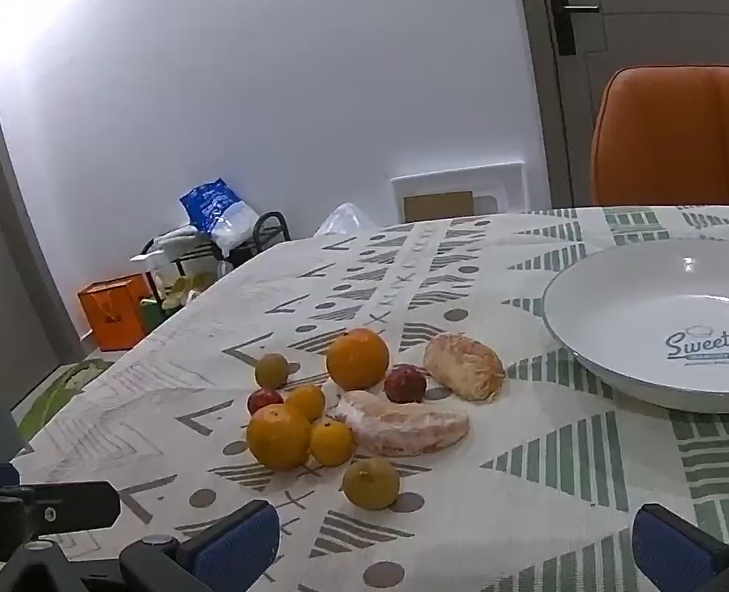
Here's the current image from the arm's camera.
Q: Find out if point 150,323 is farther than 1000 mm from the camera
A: Yes
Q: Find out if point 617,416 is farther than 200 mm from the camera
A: Yes
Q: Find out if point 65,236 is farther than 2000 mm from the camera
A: Yes
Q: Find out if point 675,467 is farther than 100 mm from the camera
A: Yes
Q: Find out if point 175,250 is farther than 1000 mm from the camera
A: Yes
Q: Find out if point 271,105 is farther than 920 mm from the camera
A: Yes
